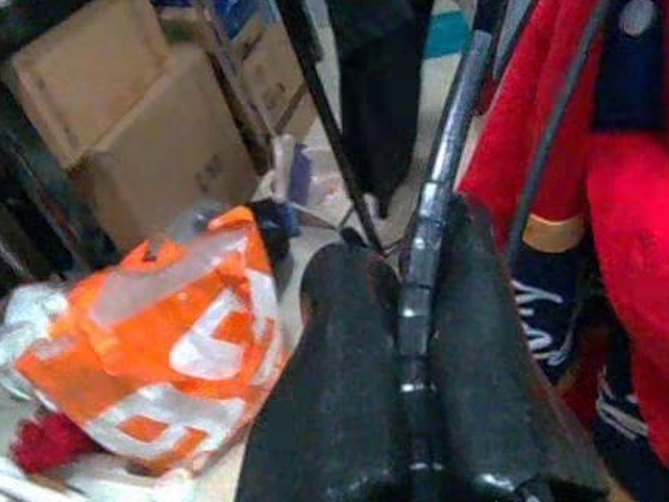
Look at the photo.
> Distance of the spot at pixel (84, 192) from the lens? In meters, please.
It's 1.136 meters away.
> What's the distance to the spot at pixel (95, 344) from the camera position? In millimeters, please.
Its depth is about 887 millimeters.
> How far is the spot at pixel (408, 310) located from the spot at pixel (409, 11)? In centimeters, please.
I get 89.1 centimeters.
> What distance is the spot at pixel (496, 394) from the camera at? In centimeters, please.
About 6.2 centimeters.
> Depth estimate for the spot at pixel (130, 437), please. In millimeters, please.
Approximately 951 millimeters.
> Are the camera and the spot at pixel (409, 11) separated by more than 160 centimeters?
No.
